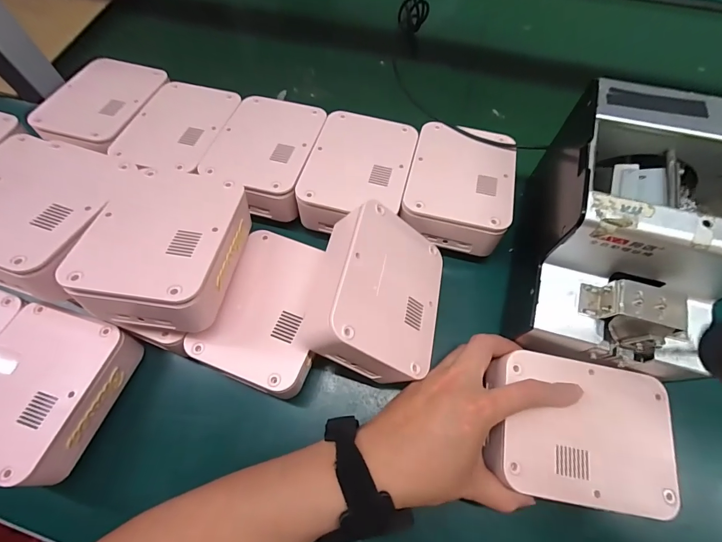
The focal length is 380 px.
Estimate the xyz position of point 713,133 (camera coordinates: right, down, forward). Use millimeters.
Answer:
(233, -91, 249)

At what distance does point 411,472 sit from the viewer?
0.24 meters

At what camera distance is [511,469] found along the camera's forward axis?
0.26 metres

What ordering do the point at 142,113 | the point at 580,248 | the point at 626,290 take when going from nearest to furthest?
the point at 626,290 < the point at 580,248 < the point at 142,113

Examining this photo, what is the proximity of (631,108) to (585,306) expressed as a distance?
14.1cm

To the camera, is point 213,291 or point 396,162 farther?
point 396,162

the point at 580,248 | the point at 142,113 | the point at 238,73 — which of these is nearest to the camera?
the point at 580,248

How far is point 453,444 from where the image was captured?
0.810 ft

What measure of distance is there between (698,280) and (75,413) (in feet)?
1.58

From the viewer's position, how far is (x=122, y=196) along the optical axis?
0.30 m

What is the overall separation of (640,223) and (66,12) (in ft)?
2.57

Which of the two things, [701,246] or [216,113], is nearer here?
[701,246]

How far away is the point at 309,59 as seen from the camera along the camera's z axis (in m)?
0.52

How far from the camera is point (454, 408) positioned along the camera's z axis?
254 millimetres

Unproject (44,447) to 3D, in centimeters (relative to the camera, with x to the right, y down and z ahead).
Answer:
(-23.0, 12.8, 27.3)

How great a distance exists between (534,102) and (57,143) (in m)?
0.52

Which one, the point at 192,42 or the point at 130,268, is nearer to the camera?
the point at 130,268

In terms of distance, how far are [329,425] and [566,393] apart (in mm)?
175

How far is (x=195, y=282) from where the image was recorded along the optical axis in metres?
0.26

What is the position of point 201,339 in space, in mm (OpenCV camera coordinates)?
(-128, 55, 302)

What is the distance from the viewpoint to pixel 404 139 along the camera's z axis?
0.38m

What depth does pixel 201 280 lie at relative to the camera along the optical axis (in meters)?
0.26

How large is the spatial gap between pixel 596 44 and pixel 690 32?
127 millimetres
